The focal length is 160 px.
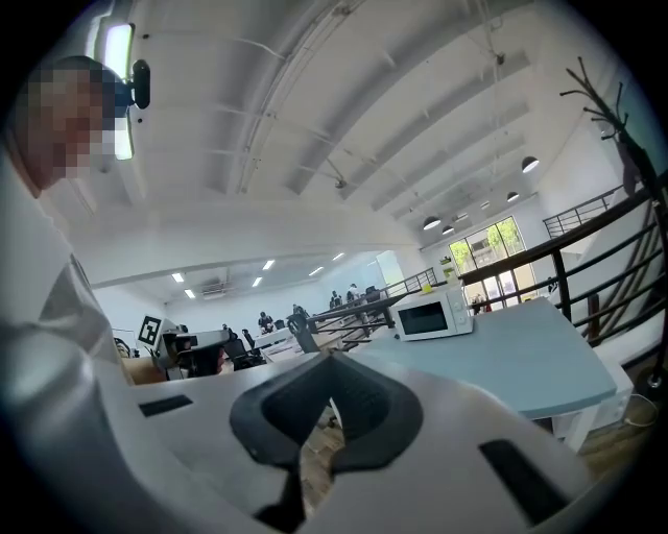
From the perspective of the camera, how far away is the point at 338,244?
3.540 metres

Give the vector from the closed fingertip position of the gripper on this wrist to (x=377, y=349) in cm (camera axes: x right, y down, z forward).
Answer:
(29.5, 45.9, 87.5)

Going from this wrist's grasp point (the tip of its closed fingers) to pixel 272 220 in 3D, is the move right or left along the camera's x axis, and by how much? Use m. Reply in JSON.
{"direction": "left", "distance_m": 1.100}

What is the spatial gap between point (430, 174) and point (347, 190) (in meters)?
2.563

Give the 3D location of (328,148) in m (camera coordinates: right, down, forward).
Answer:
(-0.101, -2.111, 2.260)

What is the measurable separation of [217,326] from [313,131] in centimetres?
693.2

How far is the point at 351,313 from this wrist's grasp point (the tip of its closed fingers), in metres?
1.732

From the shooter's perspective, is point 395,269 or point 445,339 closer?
point 445,339

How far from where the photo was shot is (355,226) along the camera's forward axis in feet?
13.653

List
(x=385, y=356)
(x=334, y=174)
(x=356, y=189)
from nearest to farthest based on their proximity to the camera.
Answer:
(x=385, y=356) < (x=334, y=174) < (x=356, y=189)

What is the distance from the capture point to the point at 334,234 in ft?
11.676

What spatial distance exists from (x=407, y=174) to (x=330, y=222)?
2.749 meters

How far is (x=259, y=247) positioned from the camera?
2.382 m

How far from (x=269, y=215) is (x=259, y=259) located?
0.863 m

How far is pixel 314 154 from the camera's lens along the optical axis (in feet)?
8.039

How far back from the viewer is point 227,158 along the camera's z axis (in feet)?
5.629

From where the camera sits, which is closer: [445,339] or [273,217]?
[445,339]

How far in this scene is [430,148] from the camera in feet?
9.585

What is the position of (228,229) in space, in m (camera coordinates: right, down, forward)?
(-1.644, -0.677, 2.139)

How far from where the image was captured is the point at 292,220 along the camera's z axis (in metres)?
2.945

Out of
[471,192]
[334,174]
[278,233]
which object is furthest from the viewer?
[471,192]

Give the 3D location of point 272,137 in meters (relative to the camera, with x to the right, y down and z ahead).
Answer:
(-0.909, -2.027, 1.829)

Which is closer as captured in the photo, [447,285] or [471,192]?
[447,285]

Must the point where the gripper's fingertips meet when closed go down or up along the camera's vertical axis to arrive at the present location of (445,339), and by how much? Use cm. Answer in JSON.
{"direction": "down", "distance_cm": 30.2}

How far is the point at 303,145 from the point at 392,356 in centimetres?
305.7

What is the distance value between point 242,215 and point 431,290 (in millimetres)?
2793

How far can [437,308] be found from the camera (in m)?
0.740
